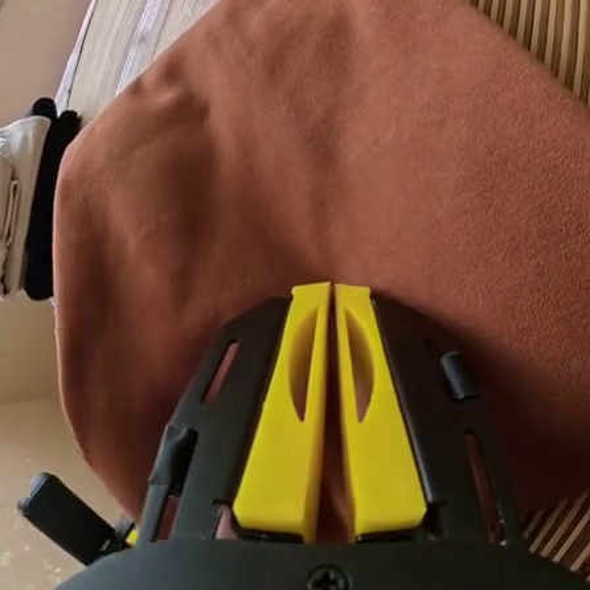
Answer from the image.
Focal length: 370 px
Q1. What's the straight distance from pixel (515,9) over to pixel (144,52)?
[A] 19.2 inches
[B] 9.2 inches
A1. [A] 19.2 inches

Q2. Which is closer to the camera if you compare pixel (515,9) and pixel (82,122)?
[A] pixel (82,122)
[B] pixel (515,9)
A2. [B] pixel (515,9)

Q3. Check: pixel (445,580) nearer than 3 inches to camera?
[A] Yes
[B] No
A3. [A] Yes

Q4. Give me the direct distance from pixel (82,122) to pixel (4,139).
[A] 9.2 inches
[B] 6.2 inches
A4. [B] 6.2 inches

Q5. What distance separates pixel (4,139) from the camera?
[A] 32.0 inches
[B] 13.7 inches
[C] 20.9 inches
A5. [C] 20.9 inches

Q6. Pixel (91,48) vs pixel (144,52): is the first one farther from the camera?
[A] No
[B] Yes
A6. [B] Yes

